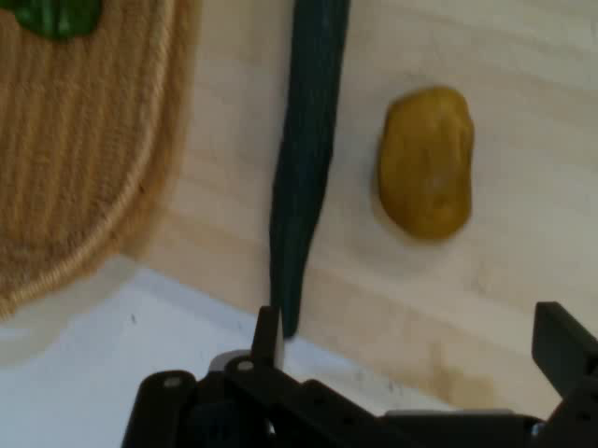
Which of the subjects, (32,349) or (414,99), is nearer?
(414,99)

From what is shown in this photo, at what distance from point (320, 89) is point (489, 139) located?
0.12 metres

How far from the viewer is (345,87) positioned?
40.1 centimetres

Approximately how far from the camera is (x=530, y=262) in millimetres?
352

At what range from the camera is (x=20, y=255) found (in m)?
0.43

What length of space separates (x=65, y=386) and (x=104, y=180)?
15.3 centimetres

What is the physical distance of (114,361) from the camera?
407 millimetres

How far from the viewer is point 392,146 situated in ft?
1.14

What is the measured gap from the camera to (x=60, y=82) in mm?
447

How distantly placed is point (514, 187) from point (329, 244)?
124mm

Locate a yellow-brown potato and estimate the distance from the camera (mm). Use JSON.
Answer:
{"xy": [425, 161], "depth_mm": 338}

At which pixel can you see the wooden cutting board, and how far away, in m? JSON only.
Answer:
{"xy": [522, 281], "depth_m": 0.351}

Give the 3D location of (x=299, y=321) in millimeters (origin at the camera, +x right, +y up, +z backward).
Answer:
(0, -66, -381)

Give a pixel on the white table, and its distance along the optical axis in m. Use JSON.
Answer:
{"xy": [84, 365], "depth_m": 0.413}

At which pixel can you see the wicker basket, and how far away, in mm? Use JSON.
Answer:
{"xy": [84, 168], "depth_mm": 428}

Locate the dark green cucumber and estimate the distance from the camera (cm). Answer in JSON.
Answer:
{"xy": [304, 159], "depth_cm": 37.8}

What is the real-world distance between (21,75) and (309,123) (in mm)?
249

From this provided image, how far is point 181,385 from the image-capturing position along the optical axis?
0.400 feet

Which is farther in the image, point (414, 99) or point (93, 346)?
point (93, 346)

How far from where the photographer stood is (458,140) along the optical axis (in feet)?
1.11

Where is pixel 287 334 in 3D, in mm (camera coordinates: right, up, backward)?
(-8, -74, -375)
